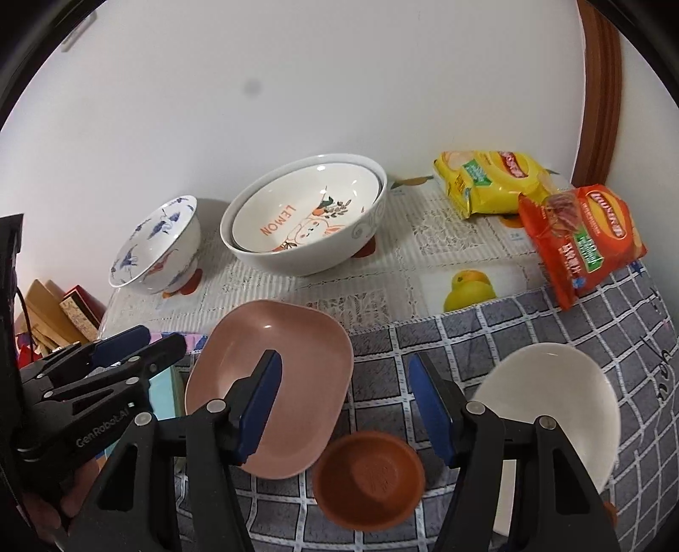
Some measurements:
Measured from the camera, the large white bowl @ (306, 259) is 230 mm away.
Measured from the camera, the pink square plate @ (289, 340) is 229 mm away.
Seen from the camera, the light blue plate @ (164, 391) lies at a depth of 192 mm.
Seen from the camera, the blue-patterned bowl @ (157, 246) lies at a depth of 362 mm.
